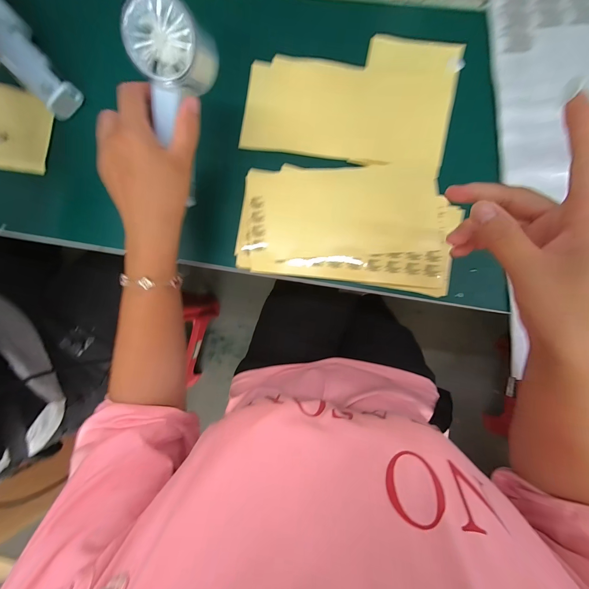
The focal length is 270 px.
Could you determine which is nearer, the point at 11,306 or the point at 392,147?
the point at 392,147

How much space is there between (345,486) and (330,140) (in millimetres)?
353

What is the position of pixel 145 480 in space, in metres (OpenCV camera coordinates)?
(-0.122, 0.153, 0.222)

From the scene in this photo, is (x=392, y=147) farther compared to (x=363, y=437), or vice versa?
(x=392, y=147)

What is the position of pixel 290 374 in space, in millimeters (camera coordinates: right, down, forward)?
(-6, 120, 410)

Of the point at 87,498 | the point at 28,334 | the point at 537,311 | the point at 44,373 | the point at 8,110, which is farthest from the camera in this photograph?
the point at 28,334

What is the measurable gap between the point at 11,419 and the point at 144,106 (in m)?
0.51

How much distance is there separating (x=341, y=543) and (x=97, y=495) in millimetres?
179

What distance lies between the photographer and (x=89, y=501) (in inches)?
7.81

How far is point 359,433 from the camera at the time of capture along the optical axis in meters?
0.24

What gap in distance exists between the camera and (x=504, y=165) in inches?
12.21

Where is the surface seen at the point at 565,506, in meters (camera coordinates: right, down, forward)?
(0.223, 0.175, 0.224)

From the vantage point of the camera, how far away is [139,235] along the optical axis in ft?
0.77

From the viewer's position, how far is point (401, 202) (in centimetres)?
30.9

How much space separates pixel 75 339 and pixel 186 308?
1.300 feet

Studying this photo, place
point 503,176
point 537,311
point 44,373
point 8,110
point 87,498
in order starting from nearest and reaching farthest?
point 537,311, point 87,498, point 503,176, point 8,110, point 44,373

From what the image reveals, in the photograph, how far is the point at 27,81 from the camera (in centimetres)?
31.8

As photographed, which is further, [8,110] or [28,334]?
[28,334]

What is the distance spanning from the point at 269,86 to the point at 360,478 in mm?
426

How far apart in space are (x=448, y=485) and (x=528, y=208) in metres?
0.21

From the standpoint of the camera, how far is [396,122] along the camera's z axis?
1.046 ft

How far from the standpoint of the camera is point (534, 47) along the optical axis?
1.019 ft

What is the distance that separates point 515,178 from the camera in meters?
0.30
